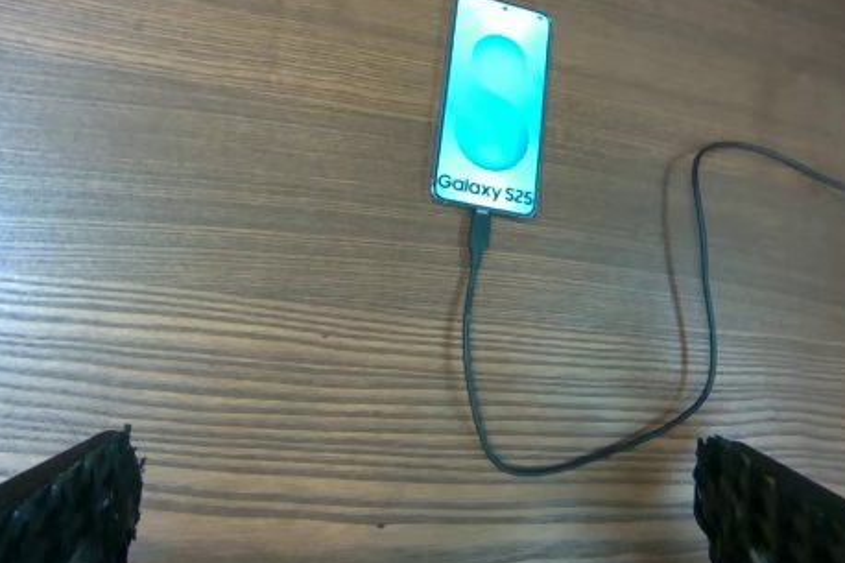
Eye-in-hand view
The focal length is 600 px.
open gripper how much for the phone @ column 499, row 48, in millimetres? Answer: roughly 68 millimetres
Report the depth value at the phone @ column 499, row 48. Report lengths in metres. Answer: roughly 0.396 metres
